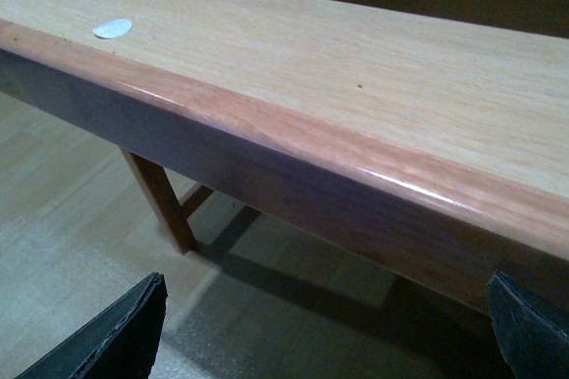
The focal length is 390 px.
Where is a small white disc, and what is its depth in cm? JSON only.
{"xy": [114, 28], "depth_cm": 24.9}
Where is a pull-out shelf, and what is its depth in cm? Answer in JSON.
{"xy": [369, 88], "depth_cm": 18.4}
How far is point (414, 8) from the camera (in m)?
0.232
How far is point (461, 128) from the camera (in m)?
0.160
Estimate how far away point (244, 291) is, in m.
0.883
